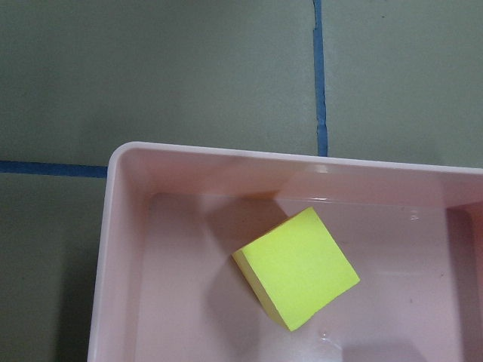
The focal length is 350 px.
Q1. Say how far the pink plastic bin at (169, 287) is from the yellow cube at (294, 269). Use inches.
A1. 4.2 in.

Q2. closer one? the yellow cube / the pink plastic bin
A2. The yellow cube.

